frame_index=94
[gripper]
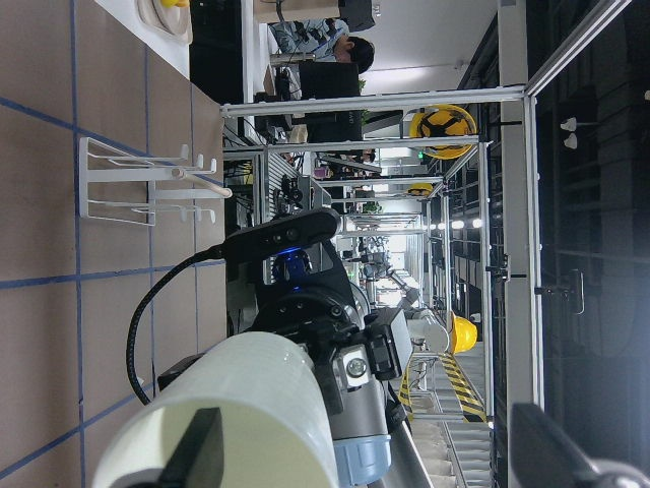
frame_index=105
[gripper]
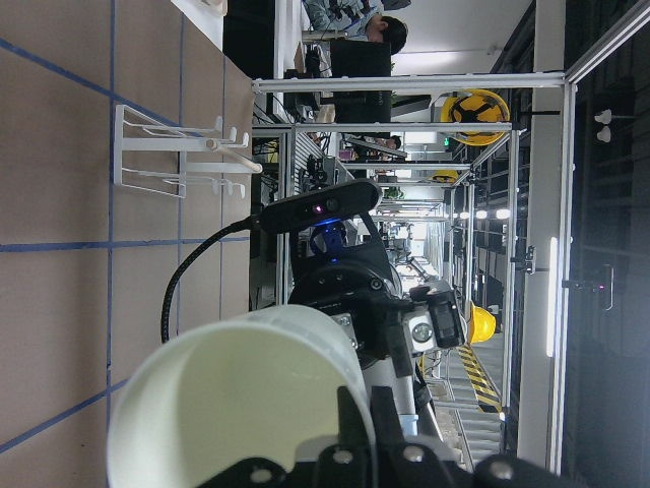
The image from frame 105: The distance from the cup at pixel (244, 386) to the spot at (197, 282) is 36.7 inches.
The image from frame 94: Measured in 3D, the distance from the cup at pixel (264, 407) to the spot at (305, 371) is 2.1 inches.
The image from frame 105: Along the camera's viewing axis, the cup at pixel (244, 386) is 8.0 inches out.
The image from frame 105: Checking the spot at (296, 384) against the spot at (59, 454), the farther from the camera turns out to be the spot at (59, 454).
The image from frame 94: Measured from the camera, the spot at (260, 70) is 84.0 inches away.
